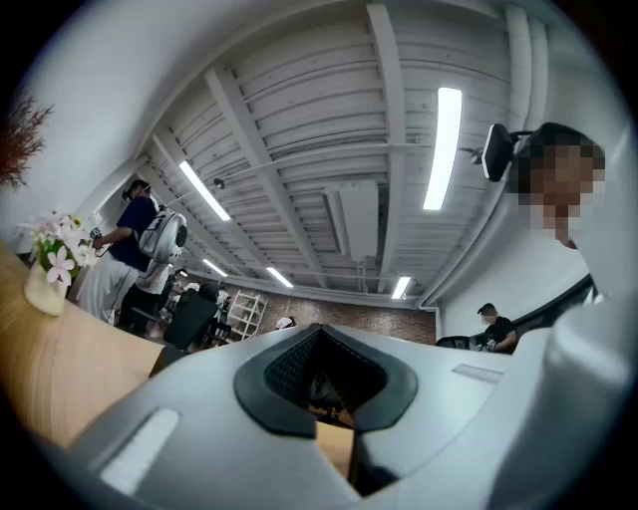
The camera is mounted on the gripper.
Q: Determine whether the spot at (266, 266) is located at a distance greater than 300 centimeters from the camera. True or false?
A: true
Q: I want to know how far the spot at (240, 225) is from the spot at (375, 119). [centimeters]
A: 330
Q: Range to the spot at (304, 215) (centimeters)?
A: 266
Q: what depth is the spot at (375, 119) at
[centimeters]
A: 121
